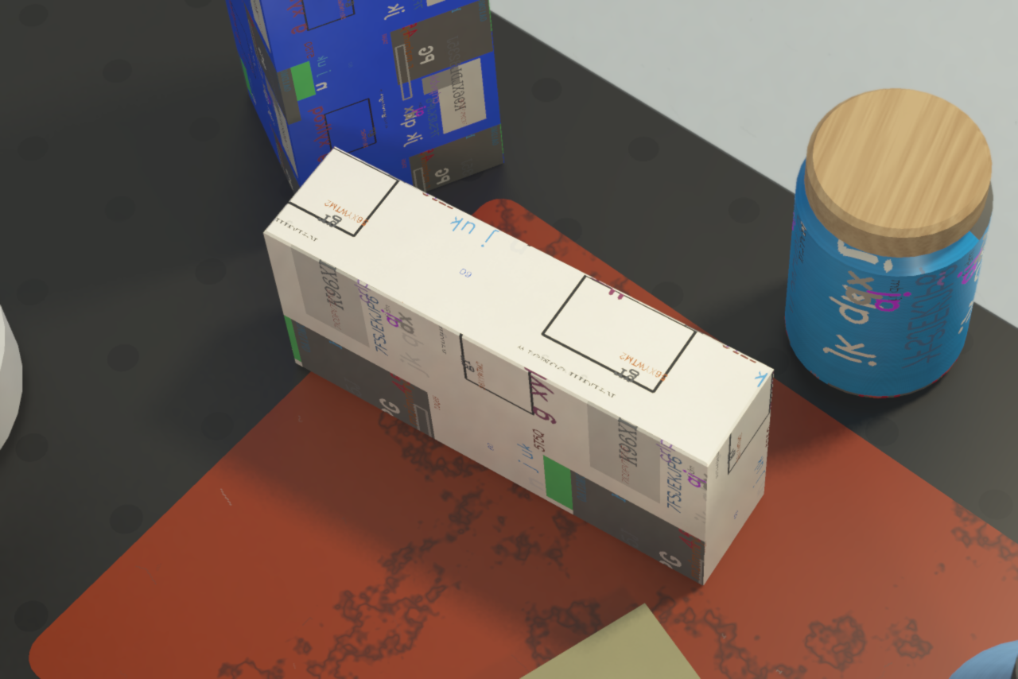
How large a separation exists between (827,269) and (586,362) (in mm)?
87

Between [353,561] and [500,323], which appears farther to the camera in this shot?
[353,561]

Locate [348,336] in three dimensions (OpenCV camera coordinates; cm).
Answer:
(-5.3, -0.1, 79.9)

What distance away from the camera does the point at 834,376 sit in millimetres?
814

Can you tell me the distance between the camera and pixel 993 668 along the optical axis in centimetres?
62.8

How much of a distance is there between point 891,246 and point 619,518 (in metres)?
0.13

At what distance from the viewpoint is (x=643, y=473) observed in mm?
749

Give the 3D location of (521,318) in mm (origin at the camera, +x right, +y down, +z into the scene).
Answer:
(4, -7, 750)

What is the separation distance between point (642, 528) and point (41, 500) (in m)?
0.21

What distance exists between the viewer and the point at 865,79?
1755 millimetres

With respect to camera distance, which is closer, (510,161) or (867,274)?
(867,274)

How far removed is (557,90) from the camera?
90.2 cm

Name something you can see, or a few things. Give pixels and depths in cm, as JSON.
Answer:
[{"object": "jar", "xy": [887, 242], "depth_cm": 74.2}]

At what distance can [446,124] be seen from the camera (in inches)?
33.52

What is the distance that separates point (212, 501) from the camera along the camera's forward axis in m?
0.82

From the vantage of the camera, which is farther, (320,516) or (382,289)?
(320,516)

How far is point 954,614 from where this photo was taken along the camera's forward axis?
78.0 centimetres

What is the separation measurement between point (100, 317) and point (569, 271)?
19.4 centimetres
